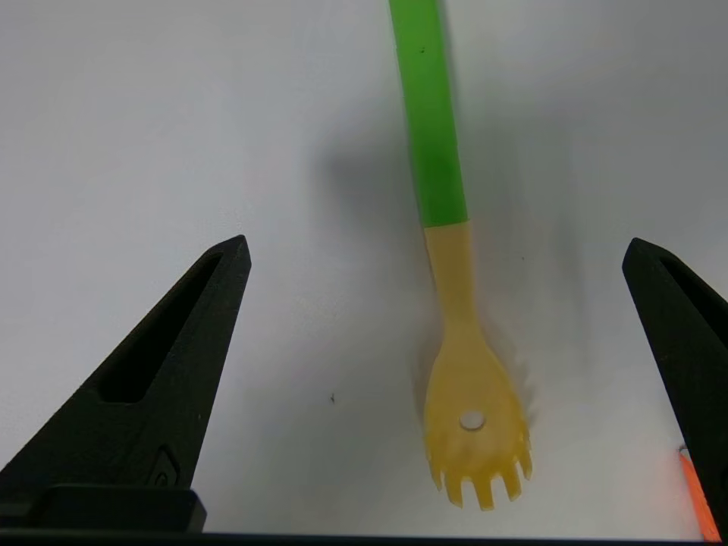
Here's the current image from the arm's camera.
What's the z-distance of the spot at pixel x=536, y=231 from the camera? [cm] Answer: 17.0 centimetres
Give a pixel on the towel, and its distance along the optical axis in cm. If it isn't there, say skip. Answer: skip
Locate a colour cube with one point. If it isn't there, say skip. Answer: skip
